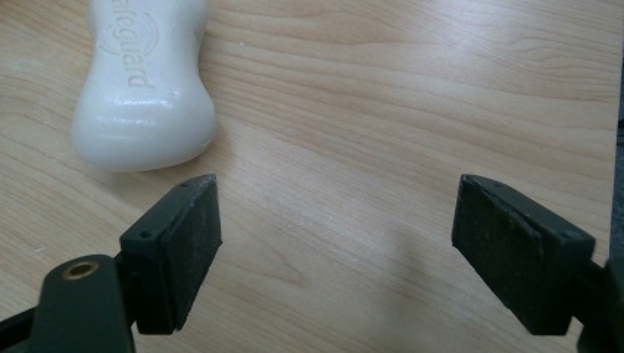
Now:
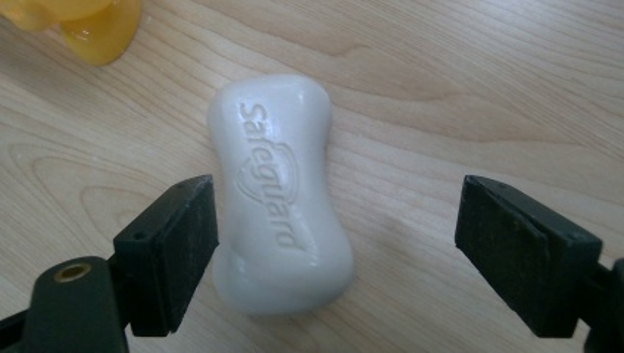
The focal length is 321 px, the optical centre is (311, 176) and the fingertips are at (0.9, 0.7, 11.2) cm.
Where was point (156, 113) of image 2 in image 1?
[48, 34]
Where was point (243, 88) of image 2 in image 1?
out of view
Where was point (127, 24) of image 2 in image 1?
out of view
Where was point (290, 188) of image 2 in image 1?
[148, 44]
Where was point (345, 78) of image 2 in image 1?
[230, 5]
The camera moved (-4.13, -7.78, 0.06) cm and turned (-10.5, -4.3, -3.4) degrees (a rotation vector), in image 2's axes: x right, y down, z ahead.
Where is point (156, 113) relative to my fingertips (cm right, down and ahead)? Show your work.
In image 1: (48, 34)
Lens distortion: small
Without the rotation = (48, 34) rotated by (10.5, 4.3, 3.4) degrees = (72, -48)
Disparity in y = -48 - 113 = -161 px
Pixels from centre = -48 - 176 = -224 px
Depth = (focal length * move down - pixels from centre * move ahead) / disparity = (321 * (-7.78) - (-224) * 0.06) / (-161) = (-2497.38 - (-13.44)) / (-161) = -2483.94 / (-161) = 15.4 cm
Right of the camera = (x - centre x) * depth / focal length = (156 - 311) * 15.4 / 321 = -7.4 cm
Down from the camera = (y - centre y) * depth / focal length = (113 - 176) * 15.4 / 321 = -3.0 cm
From the fingertips = (right, down, depth) - fingertips = (-7.4, -3.0, 15.4) - (0.9, 0.7, 11.2) = (-8.3, -3.7, 4.2) cm
Between the fingers? no
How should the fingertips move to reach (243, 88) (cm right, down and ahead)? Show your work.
In image 1: out of view, so can't triangulate
Depth by eye: about 12.1 cm
Right of the camera = (x - centre x) * depth / focal length = (243 - 311) * 12.1 / 321 = -2.6 cm
Down from the camera = (y - centre y) * depth / focal length = (88 - 176) * 12.1 / 321 = -3.3 cm
From the fingertips = (right, down, depth) - fingertips = (-2.6, -3.3, 12.1) - (0.9, 0.7, 11.2) = (-3.5, -4.0, 0.9) cm
Between the fingers? no
